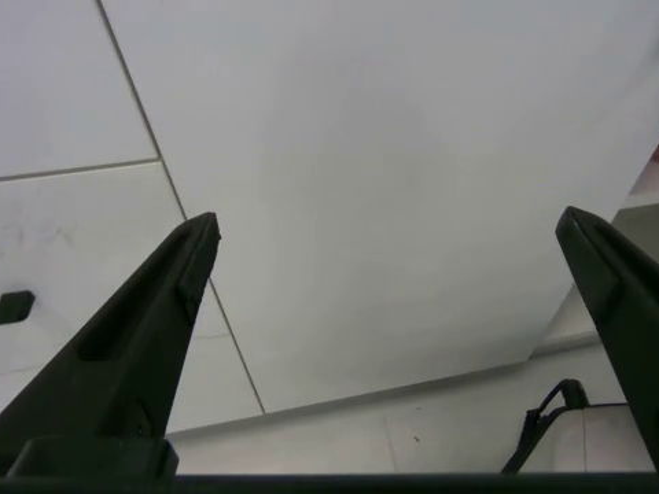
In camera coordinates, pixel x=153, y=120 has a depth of 10 inches.
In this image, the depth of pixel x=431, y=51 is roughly 9 inches.
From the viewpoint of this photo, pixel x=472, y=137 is 11 inches away.
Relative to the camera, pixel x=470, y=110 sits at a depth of 10 inches.
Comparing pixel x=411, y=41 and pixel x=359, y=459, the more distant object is pixel x=359, y=459.
